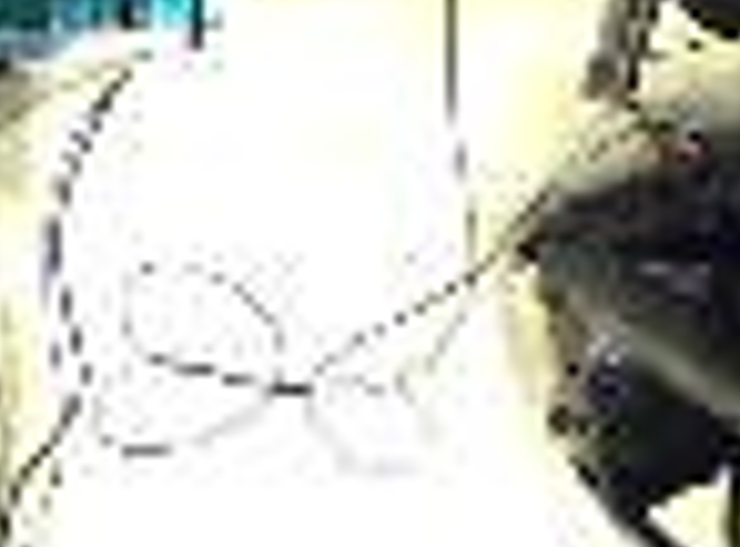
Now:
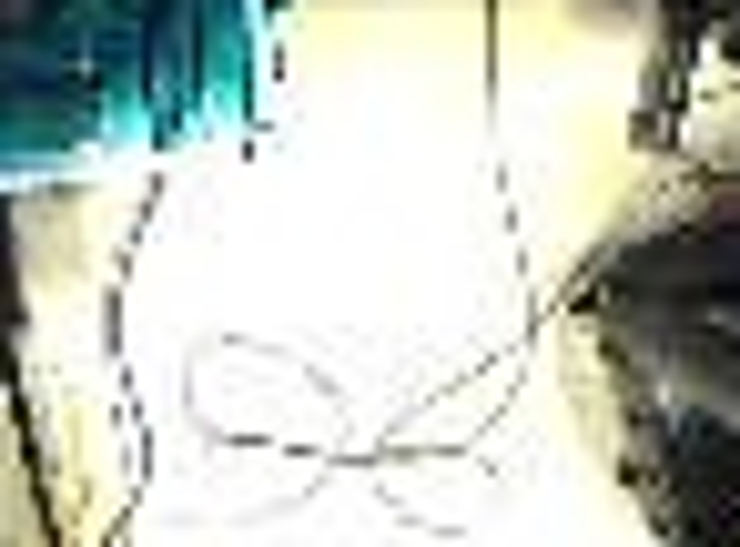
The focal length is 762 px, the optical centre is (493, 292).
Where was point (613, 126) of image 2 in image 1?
[568, 73]
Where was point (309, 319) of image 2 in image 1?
[252, 246]
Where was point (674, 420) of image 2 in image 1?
[608, 369]
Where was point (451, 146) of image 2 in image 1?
[404, 81]
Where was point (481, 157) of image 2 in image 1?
[434, 93]
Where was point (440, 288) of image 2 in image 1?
[385, 224]
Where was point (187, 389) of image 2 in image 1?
[126, 313]
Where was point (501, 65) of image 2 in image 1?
[461, 3]
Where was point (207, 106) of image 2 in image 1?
out of view
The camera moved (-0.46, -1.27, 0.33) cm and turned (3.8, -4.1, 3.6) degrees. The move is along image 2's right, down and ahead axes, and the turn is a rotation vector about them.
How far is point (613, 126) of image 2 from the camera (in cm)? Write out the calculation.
Match in image 1: (568, 73)
Lens distortion: small
With the camera's turn undone = (568, 73) rotated by (-3.8, 4.1, -3.6) degrees = (609, 119)
Shift in y = 119 − 126 = -7 px, too small to triangulate
Estimated depth ≈ 114.1 cm
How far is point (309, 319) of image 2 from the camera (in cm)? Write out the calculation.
Match in image 1: (252, 246)
Lens distortion: too large to triangulate
Estimated depth ≈ 103.3 cm
